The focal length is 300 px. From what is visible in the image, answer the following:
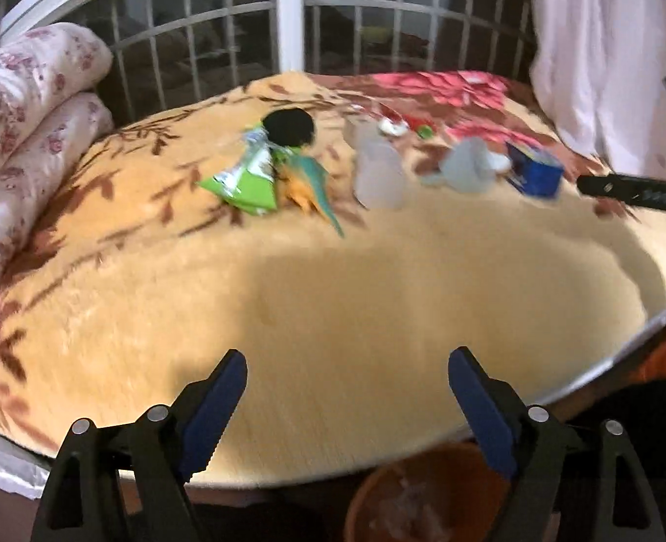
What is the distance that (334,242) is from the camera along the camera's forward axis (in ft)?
0.709

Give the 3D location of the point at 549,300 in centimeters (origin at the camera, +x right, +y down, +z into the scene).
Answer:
(14.6, 1.9, 16.5)

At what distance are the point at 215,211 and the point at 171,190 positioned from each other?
0.082 m

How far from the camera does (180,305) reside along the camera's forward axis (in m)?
0.172

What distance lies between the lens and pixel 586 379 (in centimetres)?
14.4

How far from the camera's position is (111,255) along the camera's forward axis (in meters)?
0.213

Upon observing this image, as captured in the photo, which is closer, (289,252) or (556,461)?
(556,461)

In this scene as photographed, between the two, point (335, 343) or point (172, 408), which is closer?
point (172, 408)

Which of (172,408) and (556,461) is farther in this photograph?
(172,408)

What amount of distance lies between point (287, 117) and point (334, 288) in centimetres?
24.5

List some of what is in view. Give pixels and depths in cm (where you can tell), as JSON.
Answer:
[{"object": "green packet", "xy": [244, 178], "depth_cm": 24.3}, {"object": "orange bin", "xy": [425, 511]}]

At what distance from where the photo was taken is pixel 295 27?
496 mm

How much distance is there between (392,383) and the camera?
14.2cm

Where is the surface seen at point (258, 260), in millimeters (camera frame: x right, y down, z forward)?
(-51, -7, 203)

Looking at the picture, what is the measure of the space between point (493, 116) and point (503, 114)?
4.1 cm

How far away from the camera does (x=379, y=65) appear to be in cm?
69.9

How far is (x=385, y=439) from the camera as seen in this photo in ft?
0.445

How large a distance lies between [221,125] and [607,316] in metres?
0.556
